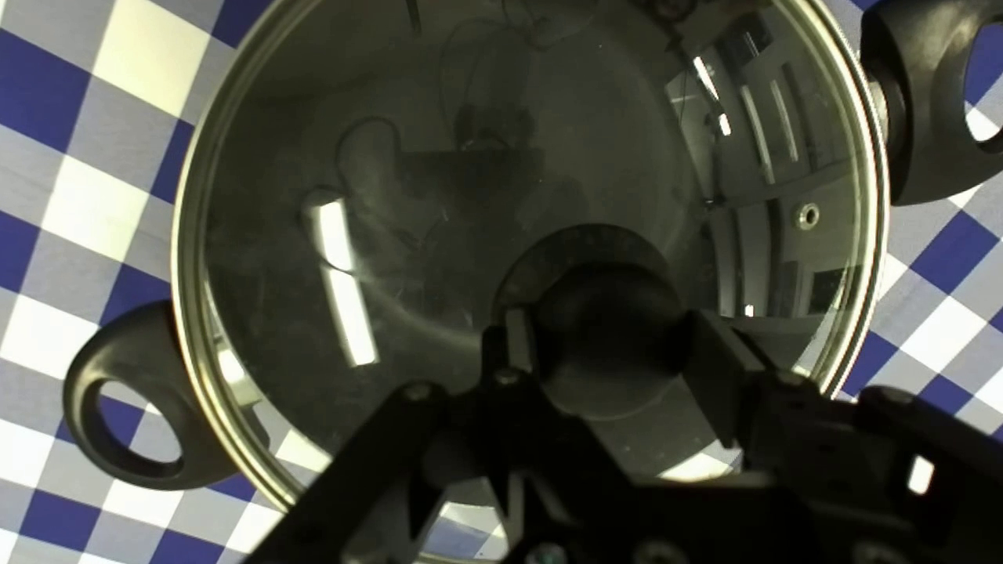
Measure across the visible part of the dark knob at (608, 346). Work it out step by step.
Physical size: about 4.5 cm
Endpoints: (608, 262), (608, 419)
Size in the image = 419 - 262 = 157 px
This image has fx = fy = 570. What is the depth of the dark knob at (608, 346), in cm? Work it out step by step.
Depth = focal length * physical size / size in the image = 570 * 4.5 / 157 = 16.3 cm
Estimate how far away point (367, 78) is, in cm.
17.4
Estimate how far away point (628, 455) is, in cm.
20.6
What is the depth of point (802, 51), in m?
0.184
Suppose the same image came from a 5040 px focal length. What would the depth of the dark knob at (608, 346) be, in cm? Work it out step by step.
Depth = focal length * physical size / size in the image = 5040 * 4.5 / 157 = 144.5 cm
